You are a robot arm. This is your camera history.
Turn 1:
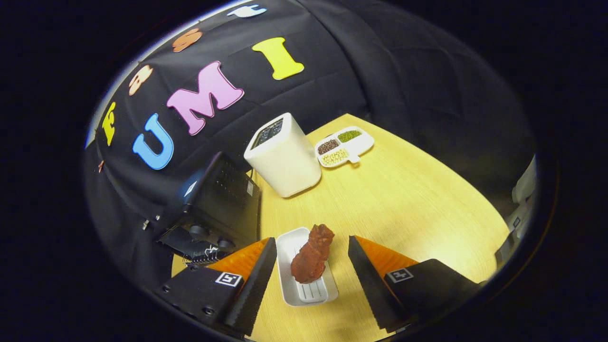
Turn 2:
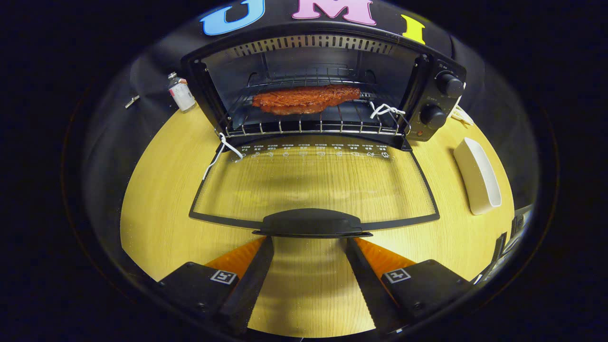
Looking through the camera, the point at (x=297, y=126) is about 17.9 centimetres away.
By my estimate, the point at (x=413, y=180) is 17.3 centimetres from the camera.
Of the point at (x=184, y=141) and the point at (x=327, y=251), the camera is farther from the point at (x=184, y=141).
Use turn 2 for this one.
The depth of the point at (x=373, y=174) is 18.5 centimetres.
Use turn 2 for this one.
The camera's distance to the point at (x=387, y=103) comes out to 18.7 centimetres.
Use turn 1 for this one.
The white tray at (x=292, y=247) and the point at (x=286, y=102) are 65.9 centimetres apart.
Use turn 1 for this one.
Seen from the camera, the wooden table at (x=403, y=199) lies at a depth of 19.8 centimetres.
